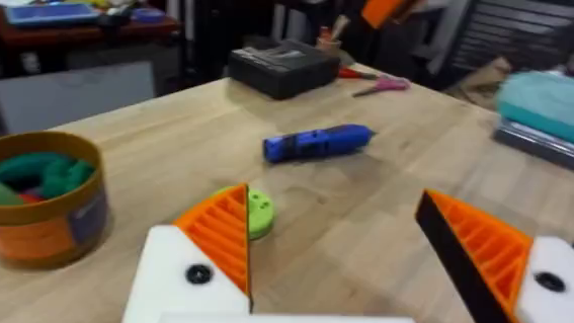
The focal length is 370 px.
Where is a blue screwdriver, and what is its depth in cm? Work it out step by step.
Position in the image: (318, 143)
Opposite edges: (316, 130), (321, 157)
Size in the image = √((321 − 316)² + (157 − 130)²) = 27 px
Real size ≈ 4.6 cm
Depth = focal length × real size ÷ size in the image = 370 × 4.6 ÷ 27 = 63.0 cm
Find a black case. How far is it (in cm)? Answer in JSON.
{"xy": [284, 70], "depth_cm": 78.0}
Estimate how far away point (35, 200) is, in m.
0.394
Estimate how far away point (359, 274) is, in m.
0.430
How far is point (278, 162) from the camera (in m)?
0.604
